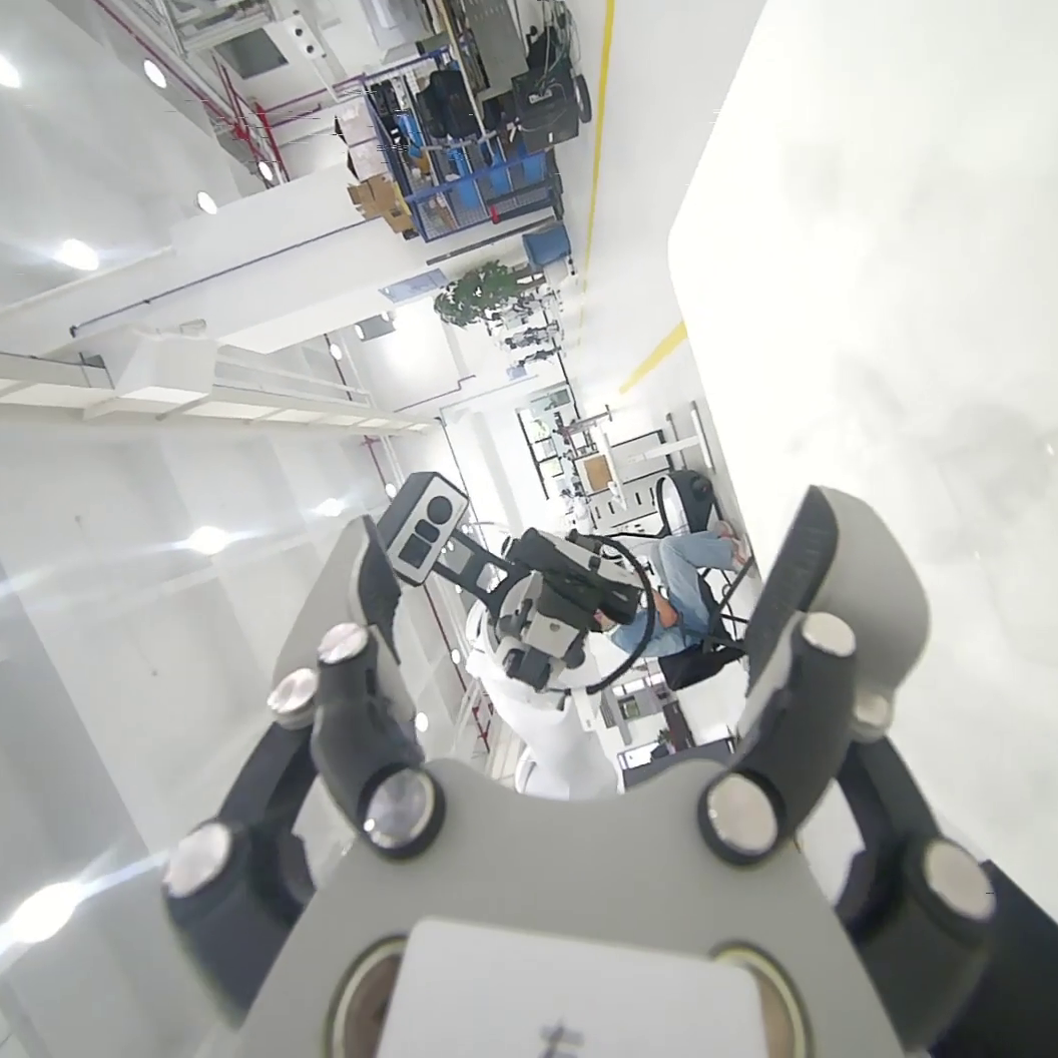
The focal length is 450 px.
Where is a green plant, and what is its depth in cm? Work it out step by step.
Location: (490, 288)
Endpoints: (440, 315), (520, 270)
Size in the image = √((520 - 440)² + (315 - 270)²) = 92 px
Physical size ≈ 112.8 cm
Depth = focal length · physical size / size in the image = 450 · 112.8 / 92 = 551.7 cm
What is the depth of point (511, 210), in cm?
451.7
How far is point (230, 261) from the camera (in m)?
4.494
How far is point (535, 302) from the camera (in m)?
5.928
